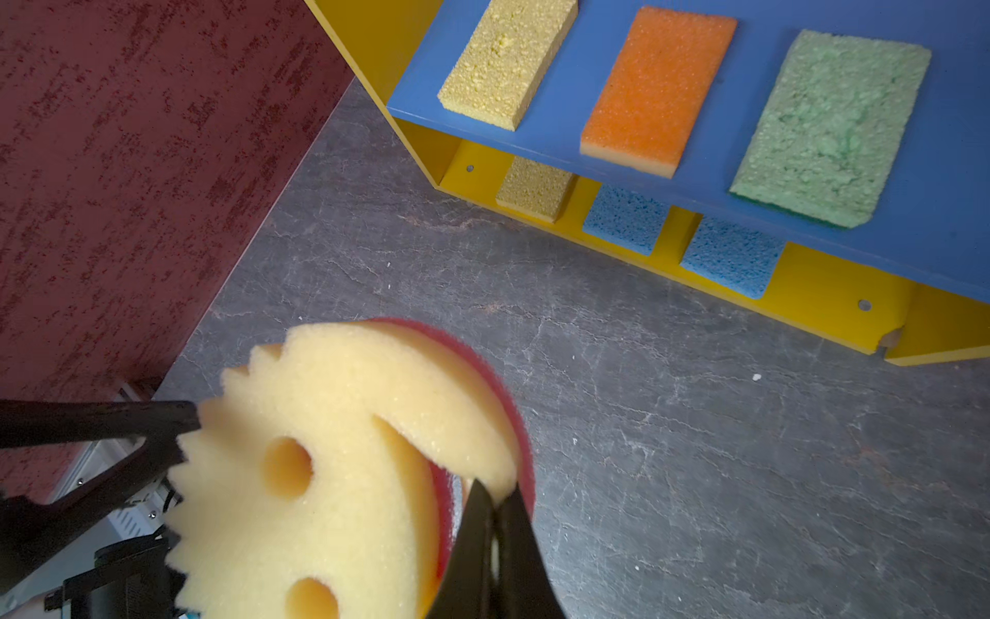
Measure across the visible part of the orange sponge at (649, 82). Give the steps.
True size ≈ 6.9 cm
Edges: (613, 67), (701, 104)
Size in pixels = sqrt((701 - 613)^2 + (104 - 67)^2) = 95 px
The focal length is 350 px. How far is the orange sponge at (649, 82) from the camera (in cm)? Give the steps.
Depth = focal length * true size / size in pixels = 350 * 6.9 / 95 = 25.4 cm
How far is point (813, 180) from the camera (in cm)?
20.9
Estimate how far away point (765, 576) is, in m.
0.30
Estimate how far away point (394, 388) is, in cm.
8.5
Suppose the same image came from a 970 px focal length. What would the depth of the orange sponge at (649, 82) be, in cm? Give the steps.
Depth = focal length * true size / size in pixels = 970 * 6.9 / 95 = 70.5 cm
